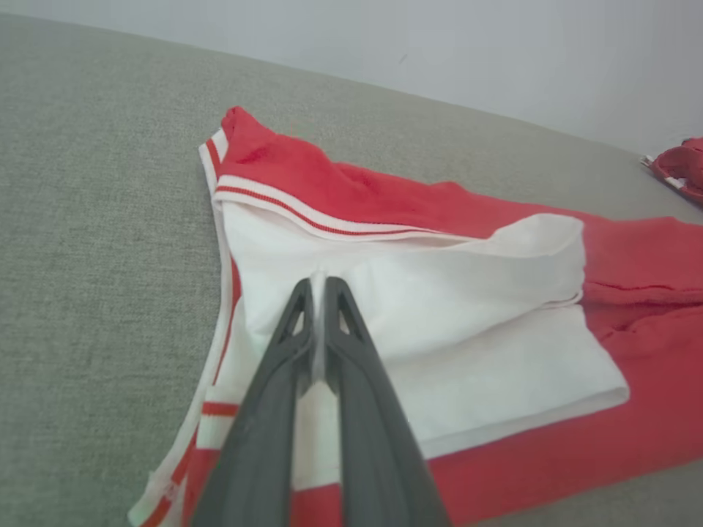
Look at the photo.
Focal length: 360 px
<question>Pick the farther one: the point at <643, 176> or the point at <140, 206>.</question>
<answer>The point at <643, 176>.</answer>
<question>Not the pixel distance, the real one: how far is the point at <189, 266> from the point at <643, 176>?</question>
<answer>49.6 cm.</answer>
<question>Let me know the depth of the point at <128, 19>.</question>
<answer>43.5 cm.</answer>
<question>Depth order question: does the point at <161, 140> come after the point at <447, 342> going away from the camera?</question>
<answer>Yes.</answer>
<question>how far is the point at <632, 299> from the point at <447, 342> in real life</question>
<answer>14.9 cm.</answer>
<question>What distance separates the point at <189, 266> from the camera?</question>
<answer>14.3 cm.</answer>
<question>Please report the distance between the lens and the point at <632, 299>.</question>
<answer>21.3 cm.</answer>
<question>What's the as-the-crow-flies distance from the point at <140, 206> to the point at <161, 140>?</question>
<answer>5.5 cm.</answer>
